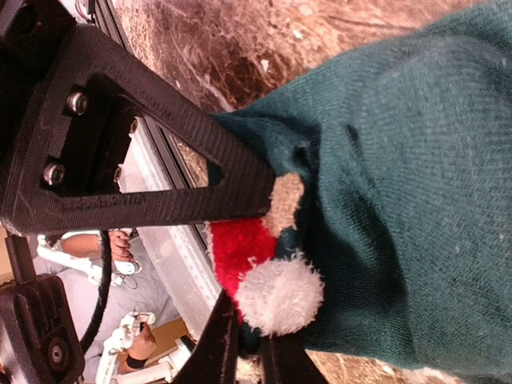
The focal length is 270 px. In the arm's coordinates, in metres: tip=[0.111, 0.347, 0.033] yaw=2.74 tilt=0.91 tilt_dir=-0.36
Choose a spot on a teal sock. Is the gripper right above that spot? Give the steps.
Teal sock: at (400, 177)
Where the gripper would land: (293, 263)
Error right in the image ≈ 0.024 m
Error up in the image ≈ 0.047 m
Image right, in the arm's axes = (cos(yaw), sin(yaw)) = (cos(2.74), sin(2.74)) = (-0.920, 0.391)
Image up, in the arm's axes = (-sin(yaw), cos(yaw)) = (-0.391, -0.920)
Move = error right * image right + error up * image up = 0.024 * (-0.920, 0.391) + 0.047 * (-0.391, -0.920) = (-0.040, -0.034) m
Target = tip + move = (0.111, 0.347) + (-0.040, -0.034) = (0.071, 0.313) m
Distance to move = sqrt((-0.040)^2 + (-0.034)^2) = 0.052 m
Lined up (within 0.02 m)? 0.052 >= 0.02, so no
